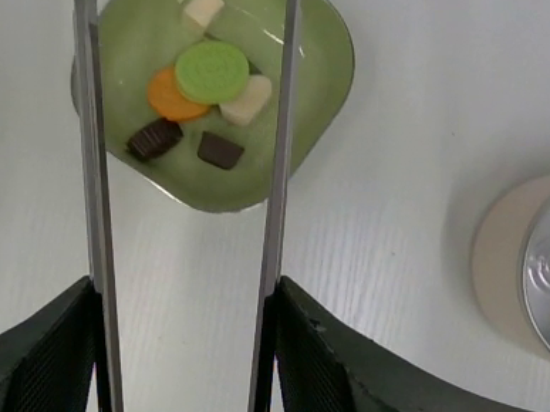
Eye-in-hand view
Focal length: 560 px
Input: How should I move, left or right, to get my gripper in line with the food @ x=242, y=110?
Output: right
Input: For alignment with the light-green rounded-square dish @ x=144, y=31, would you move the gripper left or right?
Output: left
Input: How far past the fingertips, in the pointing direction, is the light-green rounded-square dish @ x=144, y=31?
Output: 22.2 cm
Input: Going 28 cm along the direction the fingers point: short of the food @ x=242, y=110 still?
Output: no
